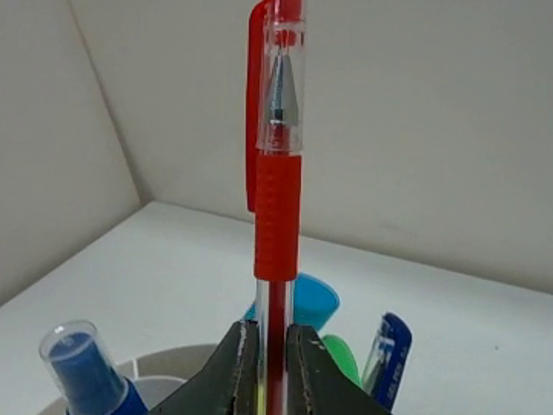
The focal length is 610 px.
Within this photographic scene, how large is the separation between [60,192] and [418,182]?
13.10 inches

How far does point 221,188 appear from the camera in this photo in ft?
1.756

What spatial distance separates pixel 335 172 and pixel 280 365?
309 millimetres

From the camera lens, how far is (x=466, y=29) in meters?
0.326

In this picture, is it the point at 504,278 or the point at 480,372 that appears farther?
the point at 504,278

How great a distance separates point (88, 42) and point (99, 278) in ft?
0.692

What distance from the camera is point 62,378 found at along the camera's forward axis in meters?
0.165

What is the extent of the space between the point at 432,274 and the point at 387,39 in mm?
158

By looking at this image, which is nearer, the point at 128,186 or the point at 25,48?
the point at 25,48

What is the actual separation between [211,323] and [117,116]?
253 mm

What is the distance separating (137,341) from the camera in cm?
41.8

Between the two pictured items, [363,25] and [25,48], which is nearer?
[363,25]

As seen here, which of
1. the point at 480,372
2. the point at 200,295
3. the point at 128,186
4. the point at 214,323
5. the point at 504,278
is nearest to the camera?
the point at 480,372

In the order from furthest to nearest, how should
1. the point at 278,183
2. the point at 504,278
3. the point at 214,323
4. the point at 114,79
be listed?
the point at 114,79 > the point at 214,323 > the point at 504,278 > the point at 278,183

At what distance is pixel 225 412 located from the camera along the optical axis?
88 millimetres

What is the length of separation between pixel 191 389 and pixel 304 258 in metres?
0.368

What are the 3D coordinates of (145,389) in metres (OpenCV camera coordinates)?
(-0.045, 0.063, 0.204)

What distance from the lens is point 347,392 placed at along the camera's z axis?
9.6 centimetres

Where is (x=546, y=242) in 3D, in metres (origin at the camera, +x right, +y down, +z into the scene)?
(0.161, 0.021, 0.360)

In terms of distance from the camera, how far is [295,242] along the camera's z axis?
0.139 metres

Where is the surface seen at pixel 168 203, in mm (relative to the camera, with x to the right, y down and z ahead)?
(-107, -3, 603)

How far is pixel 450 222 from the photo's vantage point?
39.7cm

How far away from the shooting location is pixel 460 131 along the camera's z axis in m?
0.359
